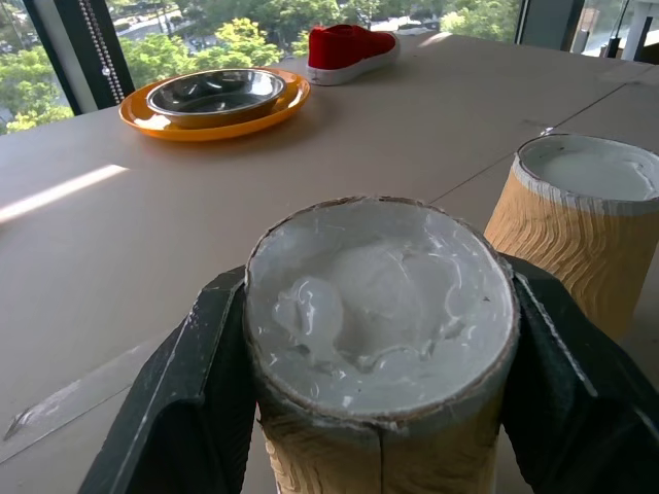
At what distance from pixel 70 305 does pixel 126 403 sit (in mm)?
212

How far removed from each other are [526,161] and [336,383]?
0.449 ft

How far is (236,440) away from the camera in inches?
2.81

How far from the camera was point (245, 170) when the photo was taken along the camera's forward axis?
0.355 m

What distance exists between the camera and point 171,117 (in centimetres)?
40.6

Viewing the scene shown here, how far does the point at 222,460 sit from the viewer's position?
67 millimetres

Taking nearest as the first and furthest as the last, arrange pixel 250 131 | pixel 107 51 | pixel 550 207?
pixel 550 207 < pixel 250 131 < pixel 107 51

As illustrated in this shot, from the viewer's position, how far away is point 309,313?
7.6 cm

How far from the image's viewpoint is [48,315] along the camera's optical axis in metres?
0.228

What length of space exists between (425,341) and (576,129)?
402 millimetres

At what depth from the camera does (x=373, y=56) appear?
54.2 cm

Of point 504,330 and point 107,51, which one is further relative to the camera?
point 107,51

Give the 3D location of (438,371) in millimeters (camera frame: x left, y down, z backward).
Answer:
(-18, 20, -67)

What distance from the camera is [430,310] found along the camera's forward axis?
0.077m

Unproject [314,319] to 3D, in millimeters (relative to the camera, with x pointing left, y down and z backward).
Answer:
(3, 13, -75)

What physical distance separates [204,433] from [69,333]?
0.649 feet

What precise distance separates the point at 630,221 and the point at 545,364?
106 millimetres

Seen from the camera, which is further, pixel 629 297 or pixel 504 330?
pixel 629 297

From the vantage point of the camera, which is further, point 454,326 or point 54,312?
point 54,312

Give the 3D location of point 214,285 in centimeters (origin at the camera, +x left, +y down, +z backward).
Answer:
(2.4, 0.8, -8.3)

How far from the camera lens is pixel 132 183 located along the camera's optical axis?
1.155 feet

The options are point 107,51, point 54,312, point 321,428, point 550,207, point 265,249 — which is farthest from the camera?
point 107,51

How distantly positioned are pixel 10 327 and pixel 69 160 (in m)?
0.236
